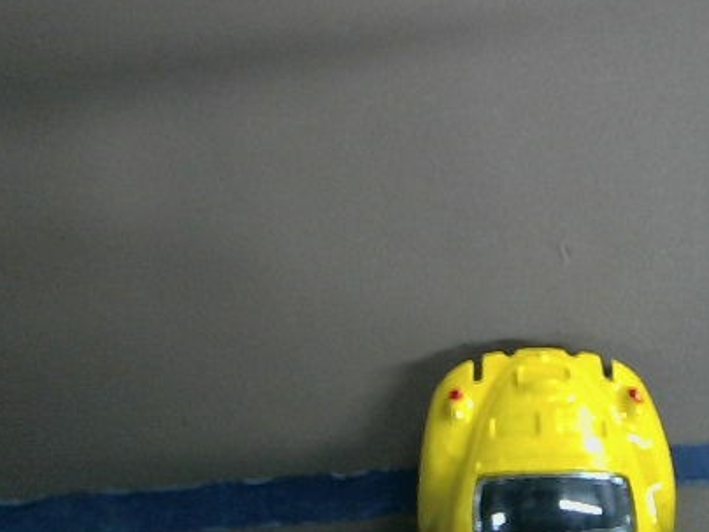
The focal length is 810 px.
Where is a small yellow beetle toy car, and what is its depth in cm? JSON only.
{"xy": [548, 478], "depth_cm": 13.7}
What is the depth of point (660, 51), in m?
0.169
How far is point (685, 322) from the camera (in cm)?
16.7
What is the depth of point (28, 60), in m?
0.172
